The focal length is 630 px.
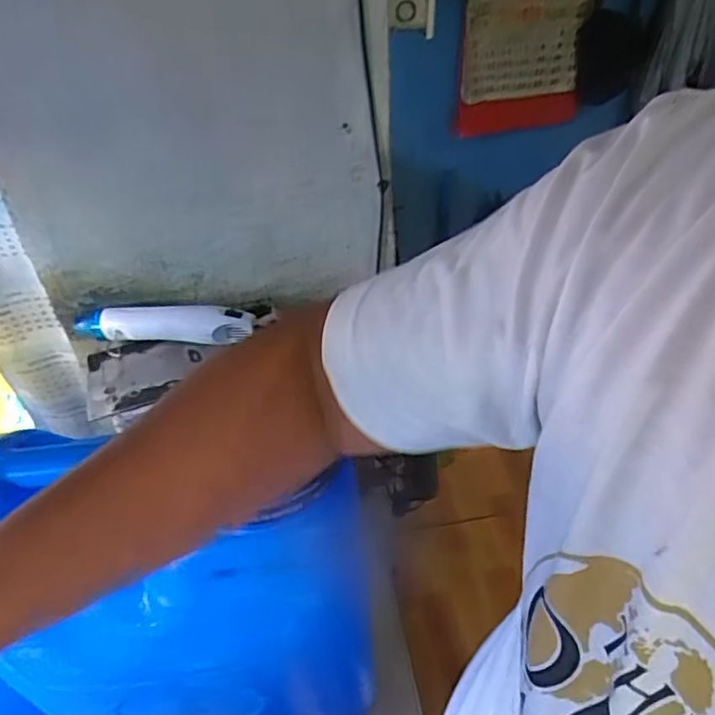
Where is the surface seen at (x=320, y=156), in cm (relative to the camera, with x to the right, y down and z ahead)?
(-4.5, -24.1, 75.8)

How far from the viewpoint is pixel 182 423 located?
0.310m

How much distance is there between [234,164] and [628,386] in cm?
60.7

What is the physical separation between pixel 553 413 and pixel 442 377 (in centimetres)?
5.4

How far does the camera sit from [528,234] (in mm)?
257

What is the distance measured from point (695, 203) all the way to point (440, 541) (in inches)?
54.47

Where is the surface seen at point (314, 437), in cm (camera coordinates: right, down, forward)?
(-2.4, 4.5, 35.4)

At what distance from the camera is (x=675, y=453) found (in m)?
0.202

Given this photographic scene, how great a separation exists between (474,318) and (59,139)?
0.565 metres

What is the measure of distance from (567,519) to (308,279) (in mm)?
652

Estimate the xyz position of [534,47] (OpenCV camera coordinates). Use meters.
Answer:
(0.558, -0.977, 1.986)

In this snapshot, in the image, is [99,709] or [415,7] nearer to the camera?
[99,709]

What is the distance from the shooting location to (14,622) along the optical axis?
0.891 ft

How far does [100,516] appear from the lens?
11.29 inches

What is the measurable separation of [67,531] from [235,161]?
0.535 m

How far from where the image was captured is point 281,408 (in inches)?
13.20

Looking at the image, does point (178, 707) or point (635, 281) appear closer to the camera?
point (635, 281)

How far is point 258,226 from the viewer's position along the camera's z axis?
31.59 inches

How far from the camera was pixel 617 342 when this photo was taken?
21.9cm

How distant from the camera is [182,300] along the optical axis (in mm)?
833

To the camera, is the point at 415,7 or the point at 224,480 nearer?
the point at 224,480

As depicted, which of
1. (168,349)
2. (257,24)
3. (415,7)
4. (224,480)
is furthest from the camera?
(168,349)

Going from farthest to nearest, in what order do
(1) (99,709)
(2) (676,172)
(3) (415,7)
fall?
(3) (415,7)
(1) (99,709)
(2) (676,172)
